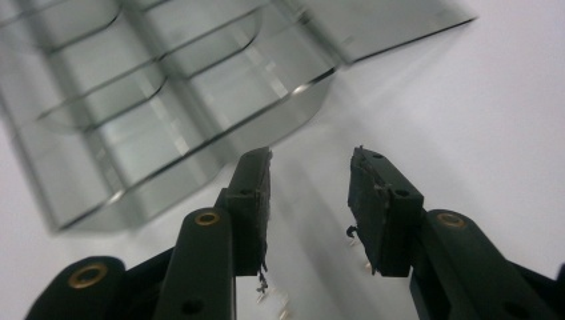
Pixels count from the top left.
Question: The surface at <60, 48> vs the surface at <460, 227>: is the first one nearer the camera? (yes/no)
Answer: No

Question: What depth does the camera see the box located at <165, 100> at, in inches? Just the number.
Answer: 6.3

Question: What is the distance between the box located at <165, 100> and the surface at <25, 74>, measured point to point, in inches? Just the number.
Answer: 3.2

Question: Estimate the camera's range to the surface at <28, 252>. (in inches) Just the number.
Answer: 5.3

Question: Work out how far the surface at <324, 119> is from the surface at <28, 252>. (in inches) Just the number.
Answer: 6.3

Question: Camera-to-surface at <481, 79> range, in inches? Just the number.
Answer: 6.9

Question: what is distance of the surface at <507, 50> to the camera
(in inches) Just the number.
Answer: 7.3

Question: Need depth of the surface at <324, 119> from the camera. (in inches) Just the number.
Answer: 6.4

